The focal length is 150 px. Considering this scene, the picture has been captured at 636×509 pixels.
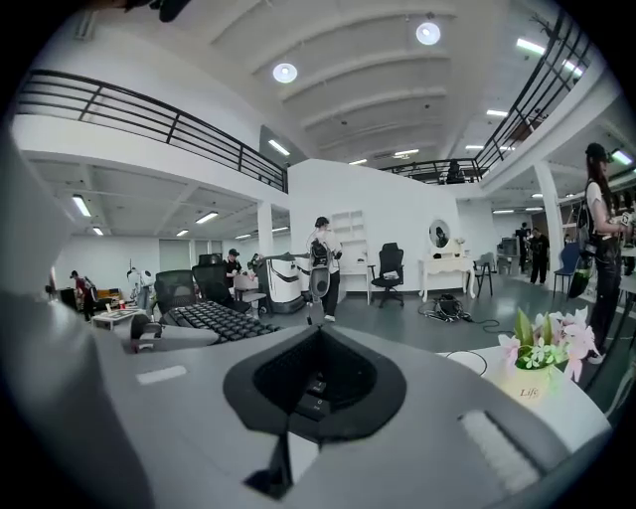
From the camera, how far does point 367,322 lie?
6.534 ft

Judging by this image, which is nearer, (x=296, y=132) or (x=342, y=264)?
(x=342, y=264)

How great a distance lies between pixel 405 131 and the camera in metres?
4.688

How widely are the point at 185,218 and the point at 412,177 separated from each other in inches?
278.97

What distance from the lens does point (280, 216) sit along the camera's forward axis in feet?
16.528

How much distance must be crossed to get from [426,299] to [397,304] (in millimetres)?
595

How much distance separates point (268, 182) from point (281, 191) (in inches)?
16.79

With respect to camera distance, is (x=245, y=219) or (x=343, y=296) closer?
(x=343, y=296)

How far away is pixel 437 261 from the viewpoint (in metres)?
2.244

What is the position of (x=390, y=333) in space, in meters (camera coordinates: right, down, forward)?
(0.858, 1.006, 1.620)

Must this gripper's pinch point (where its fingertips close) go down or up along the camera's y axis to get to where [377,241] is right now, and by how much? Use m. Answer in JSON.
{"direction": "up", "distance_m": 0.285}

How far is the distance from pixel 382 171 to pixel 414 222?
4.348 feet

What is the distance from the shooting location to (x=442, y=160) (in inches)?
132.30

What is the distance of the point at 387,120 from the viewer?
172.23 inches

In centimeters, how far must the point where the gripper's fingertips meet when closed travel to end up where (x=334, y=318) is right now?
230.9

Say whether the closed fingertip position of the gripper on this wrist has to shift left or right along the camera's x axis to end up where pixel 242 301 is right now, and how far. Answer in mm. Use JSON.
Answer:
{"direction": "left", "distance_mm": 1105}

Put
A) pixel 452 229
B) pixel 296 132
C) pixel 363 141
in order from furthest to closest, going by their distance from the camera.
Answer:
pixel 363 141 > pixel 296 132 > pixel 452 229

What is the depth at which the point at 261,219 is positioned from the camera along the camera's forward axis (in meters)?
3.208

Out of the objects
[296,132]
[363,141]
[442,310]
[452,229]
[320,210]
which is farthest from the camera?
[363,141]

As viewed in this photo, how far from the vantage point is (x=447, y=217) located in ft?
7.999

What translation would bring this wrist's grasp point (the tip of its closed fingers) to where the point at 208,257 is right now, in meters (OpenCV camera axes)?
(-1.526, 0.027, 1.657)

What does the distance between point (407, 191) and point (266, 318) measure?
3.681 metres

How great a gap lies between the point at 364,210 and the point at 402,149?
5420 millimetres

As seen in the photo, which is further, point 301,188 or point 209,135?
point 301,188

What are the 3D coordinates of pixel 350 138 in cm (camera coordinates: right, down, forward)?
(125.3, -478.7, 536.8)

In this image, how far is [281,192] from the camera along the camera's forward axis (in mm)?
3721

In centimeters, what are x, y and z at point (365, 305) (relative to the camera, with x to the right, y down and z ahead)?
(82.4, 99.0, 261.7)
